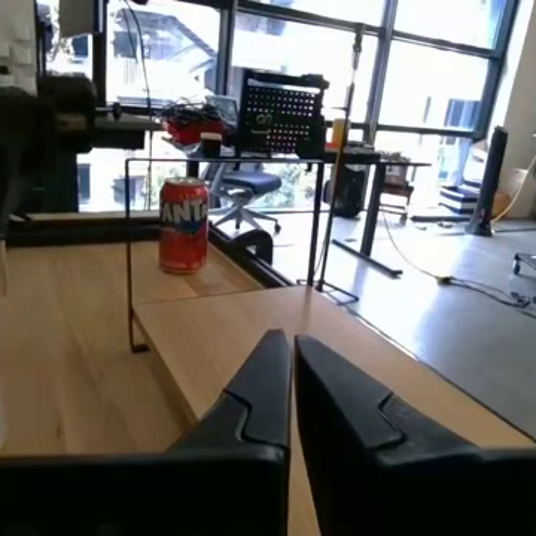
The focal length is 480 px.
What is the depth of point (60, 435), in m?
0.344
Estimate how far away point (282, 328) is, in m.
0.435
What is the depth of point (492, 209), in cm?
453.4
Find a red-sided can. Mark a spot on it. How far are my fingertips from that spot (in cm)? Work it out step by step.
Where the fingertips would meet: pixel (302, 352), depth ≈ 10.9 cm
Red-sided can: pixel (182, 252), depth ≈ 63.8 cm
Forward = object depth - fingertip depth = 63.8 - 10.9 = 52.9 cm
Right of the fingertips ≈ -10.7 cm
Down from the fingertips ≈ -4.2 cm
Distance = sqrt(forward^2 + right^2 + down^2) = sqrt(52.9^2 + (-10.7)^2 + (-4.2)^2) = 54.1 cm
